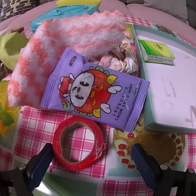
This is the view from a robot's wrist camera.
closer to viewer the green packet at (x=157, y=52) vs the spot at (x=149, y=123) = the spot at (x=149, y=123)
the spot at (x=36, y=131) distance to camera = 10.4cm
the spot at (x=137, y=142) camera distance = 10.1cm
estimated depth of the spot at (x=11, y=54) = 11.3cm
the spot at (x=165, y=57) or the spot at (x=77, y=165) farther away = the spot at (x=165, y=57)
